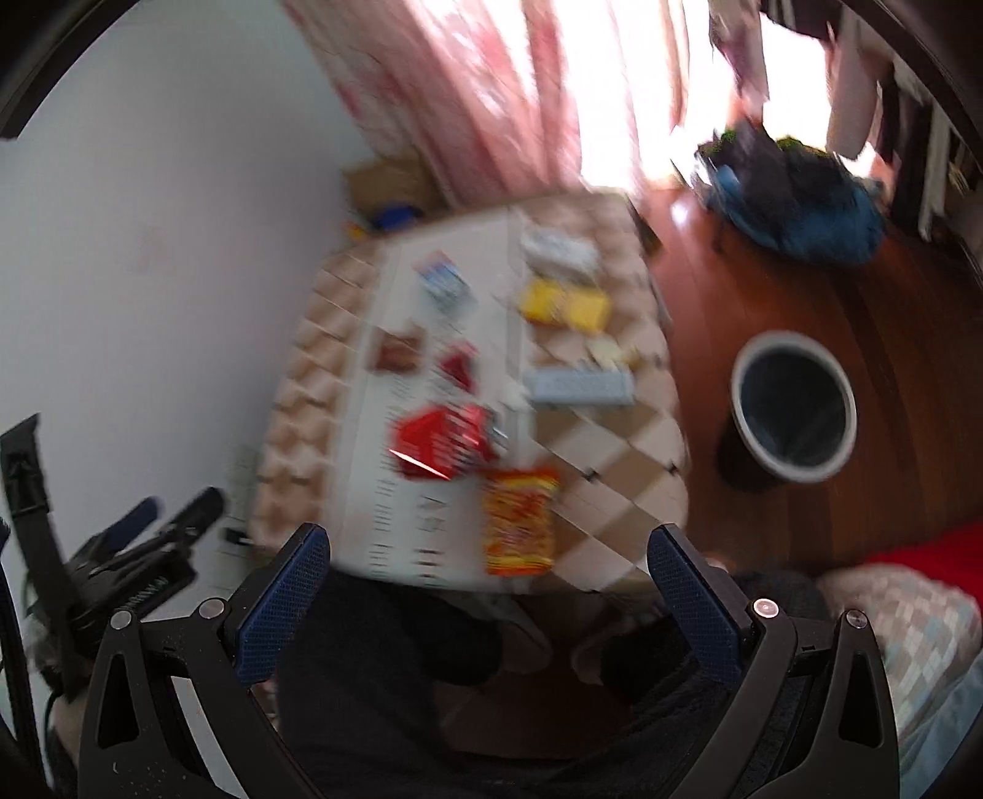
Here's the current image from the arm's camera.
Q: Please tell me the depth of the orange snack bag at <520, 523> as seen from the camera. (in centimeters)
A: 34.2 cm.
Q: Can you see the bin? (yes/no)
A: Yes.
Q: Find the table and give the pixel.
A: <621, 455>
